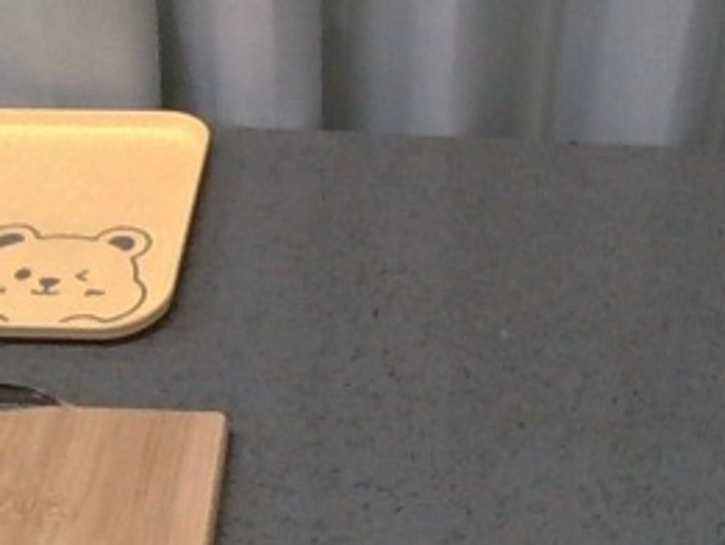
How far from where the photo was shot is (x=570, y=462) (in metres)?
0.499

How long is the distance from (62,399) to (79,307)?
66 mm

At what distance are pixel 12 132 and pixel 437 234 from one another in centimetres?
30.2

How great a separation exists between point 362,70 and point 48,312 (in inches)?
11.84

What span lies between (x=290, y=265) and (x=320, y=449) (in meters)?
0.146

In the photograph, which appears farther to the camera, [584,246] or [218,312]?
[584,246]

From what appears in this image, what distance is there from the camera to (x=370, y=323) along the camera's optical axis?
0.576 metres

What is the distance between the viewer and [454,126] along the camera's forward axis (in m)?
0.755

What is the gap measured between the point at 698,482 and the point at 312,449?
0.167 meters

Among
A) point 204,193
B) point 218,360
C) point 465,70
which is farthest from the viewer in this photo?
point 465,70

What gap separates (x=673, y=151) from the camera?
0.741 m

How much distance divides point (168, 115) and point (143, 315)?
21.9 centimetres

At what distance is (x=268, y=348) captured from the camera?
557 millimetres

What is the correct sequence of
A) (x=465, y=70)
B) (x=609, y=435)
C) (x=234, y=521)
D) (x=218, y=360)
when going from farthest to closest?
(x=465, y=70) > (x=218, y=360) > (x=609, y=435) > (x=234, y=521)

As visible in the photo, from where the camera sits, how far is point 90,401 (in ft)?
1.711

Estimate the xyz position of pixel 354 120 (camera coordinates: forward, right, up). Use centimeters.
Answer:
(79.4, -0.6, 11.0)

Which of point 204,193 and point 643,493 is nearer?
point 643,493

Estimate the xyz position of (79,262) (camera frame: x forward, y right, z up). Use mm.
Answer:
(609, -157, 6)

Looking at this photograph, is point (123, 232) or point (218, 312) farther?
point (123, 232)

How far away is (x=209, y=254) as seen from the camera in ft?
2.062

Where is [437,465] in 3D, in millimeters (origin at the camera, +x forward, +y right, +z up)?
(494, 32, -83)

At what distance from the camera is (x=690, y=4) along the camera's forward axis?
2.251 ft

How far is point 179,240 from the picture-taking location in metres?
0.621
